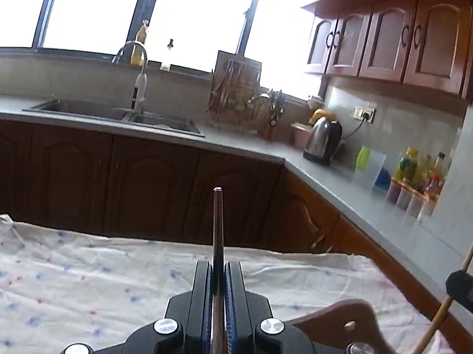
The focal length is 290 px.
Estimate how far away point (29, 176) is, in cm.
98.1
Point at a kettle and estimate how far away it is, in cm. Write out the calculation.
Location: (325, 135)
Edge pixels: (309, 135), (337, 147)
Span in the image = √((337 - 309)² + (147 - 135)²) = 30 px
Actual span ≈ 14.0 cm
Distance = focal length × actual span / span in the image = 290 × 14.0 / 30 = 135.3 cm
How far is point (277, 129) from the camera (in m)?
1.559
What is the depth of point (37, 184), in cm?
100.2
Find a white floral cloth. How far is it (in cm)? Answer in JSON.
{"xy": [27, 298], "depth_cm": 25.1}
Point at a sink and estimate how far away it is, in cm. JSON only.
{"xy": [116, 111], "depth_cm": 134.1}
